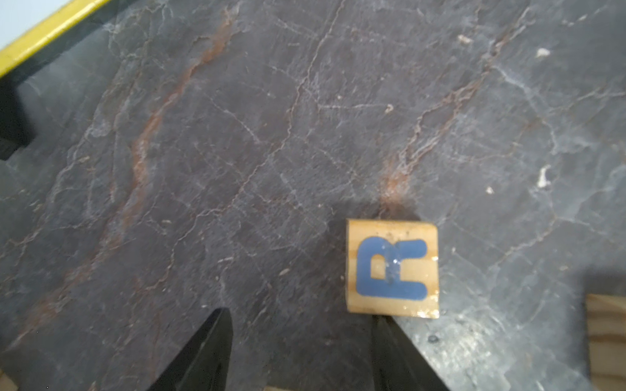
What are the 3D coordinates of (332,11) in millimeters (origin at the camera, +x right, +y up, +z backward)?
(8, 77, -110)

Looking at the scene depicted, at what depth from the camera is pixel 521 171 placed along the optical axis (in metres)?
0.103

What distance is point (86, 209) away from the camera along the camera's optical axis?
112mm

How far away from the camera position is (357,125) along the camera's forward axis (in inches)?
4.22

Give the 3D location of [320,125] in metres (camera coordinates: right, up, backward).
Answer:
(0.003, 0.028, -0.108)

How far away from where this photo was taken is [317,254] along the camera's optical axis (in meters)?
0.105

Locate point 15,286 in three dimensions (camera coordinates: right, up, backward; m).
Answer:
(-0.139, -0.040, -0.112)

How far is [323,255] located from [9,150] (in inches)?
5.84

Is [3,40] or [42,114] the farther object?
[42,114]

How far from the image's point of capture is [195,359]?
2.71 inches

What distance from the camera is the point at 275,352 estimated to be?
104 mm

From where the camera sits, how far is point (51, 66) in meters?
0.116

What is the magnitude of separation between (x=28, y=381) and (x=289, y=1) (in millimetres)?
199

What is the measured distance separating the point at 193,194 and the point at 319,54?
8.1 centimetres

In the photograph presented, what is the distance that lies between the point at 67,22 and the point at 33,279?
0.354 ft

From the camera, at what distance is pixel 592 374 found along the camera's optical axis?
0.317 feet

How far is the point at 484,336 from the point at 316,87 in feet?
0.366

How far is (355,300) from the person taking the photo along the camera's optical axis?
87 mm

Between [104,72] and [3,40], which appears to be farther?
[104,72]

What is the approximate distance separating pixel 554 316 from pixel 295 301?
0.095 meters
